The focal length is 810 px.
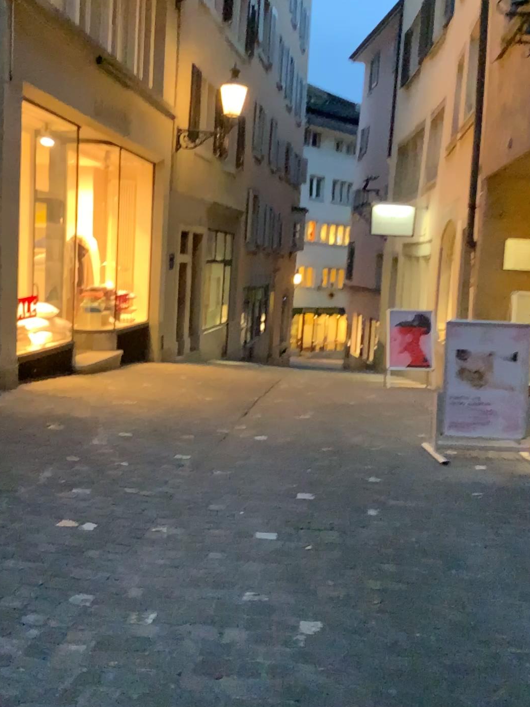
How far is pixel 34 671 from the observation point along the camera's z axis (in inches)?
97.6

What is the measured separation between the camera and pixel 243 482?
4769 mm

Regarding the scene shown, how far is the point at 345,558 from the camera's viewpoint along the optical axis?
3.57 meters

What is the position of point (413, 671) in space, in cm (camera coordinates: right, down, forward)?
(47, 101, 256)

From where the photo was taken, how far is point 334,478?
16.3 ft

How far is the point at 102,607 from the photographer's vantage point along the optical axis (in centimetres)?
295

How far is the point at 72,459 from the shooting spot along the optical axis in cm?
494

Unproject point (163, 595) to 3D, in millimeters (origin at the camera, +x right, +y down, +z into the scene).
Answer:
(-387, 924, 3083)

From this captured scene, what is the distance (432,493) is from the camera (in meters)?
4.71

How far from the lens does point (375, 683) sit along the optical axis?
248 centimetres

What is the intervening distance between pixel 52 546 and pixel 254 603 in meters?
1.00

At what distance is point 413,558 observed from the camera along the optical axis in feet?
11.8

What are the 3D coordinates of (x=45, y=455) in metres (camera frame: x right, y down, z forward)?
(-1.34, 0.63, 4.97)
